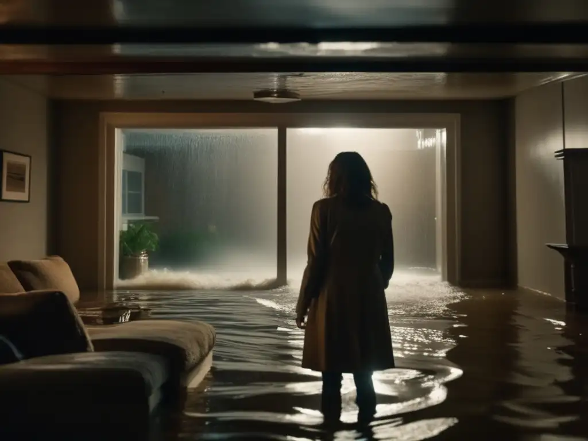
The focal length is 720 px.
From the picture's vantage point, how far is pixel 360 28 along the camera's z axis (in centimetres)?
611

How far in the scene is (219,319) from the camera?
7219 mm

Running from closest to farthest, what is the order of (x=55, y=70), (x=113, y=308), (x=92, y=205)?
(x=113, y=308), (x=55, y=70), (x=92, y=205)

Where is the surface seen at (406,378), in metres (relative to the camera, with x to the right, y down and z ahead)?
(0.72, 1.01, 4.60)

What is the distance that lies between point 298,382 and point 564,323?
3524mm

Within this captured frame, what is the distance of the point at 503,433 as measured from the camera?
11.3 ft

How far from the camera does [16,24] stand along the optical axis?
6.02m

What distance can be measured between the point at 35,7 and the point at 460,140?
6597 mm

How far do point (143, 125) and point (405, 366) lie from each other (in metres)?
6.57

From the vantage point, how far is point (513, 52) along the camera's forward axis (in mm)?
7004

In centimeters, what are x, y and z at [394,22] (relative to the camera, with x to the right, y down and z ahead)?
(82, -163, 590)

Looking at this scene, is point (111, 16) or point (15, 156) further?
point (15, 156)

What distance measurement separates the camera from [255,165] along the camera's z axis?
10844 mm

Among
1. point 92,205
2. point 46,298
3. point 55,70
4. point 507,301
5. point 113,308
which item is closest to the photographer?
point 46,298

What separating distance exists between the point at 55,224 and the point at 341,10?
6.20 meters

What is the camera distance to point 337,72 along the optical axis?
6723 millimetres

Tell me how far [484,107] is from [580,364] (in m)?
6.08

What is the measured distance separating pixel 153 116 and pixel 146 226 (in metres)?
1.70

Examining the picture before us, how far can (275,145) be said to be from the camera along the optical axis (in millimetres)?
10852

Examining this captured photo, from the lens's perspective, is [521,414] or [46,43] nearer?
[521,414]

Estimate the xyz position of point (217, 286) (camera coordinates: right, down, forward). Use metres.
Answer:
(-1.10, 0.96, 10.43)

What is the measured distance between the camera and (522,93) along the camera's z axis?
9797 mm

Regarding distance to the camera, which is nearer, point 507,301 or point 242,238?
point 507,301
